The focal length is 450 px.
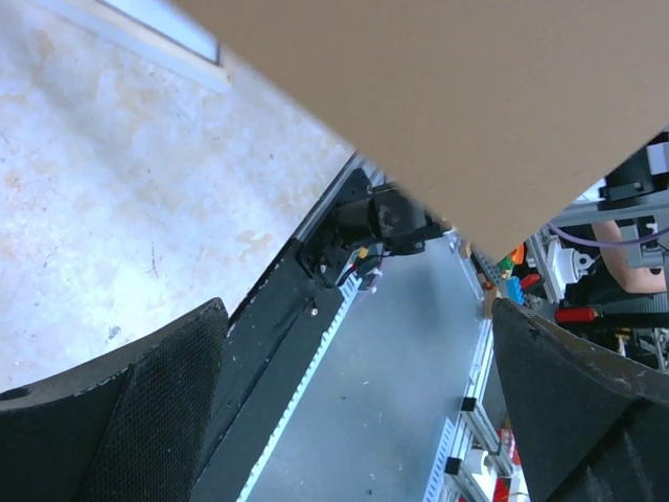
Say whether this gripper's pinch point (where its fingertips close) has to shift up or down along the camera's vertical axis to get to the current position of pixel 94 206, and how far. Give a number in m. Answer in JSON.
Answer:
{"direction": "up", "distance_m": 0.055}

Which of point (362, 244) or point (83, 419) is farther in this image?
point (362, 244)

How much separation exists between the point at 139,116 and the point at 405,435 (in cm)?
56.4

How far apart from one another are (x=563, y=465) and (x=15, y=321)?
0.36 m

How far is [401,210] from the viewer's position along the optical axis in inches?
20.33

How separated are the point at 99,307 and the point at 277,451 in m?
0.24

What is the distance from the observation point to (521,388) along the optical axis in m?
0.12

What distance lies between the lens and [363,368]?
2.055 ft

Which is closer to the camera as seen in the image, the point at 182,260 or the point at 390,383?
the point at 182,260

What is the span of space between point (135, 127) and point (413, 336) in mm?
516

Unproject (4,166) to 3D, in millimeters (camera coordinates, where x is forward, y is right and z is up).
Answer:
(329, -232, 59)

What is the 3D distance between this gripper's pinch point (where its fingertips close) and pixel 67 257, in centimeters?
29.6

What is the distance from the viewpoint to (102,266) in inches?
14.73

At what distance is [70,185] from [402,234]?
0.33 m

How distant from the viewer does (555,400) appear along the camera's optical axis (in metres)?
0.10

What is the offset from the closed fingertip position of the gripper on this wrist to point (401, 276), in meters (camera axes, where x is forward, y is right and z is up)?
(0.583, 0.102, -0.022)

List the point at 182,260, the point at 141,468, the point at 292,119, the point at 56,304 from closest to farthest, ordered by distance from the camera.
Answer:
the point at 141,468
the point at 56,304
the point at 182,260
the point at 292,119

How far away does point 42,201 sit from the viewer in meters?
0.34

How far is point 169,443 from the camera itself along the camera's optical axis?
4.09 inches

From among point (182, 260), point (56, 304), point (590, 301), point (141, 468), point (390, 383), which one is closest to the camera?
point (141, 468)

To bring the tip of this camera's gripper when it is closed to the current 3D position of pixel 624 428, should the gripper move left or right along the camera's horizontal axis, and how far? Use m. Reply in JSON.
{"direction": "right", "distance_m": 0.041}

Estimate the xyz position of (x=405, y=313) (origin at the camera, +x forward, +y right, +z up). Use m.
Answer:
(0.727, 0.115, -0.100)

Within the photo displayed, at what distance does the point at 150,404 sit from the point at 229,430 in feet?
1.26

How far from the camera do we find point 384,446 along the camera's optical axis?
2.113ft

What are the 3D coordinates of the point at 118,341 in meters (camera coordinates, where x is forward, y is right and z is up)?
(0.378, -0.176, -0.074)

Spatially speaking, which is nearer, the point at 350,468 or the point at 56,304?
the point at 56,304

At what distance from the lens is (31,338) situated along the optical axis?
1.084ft
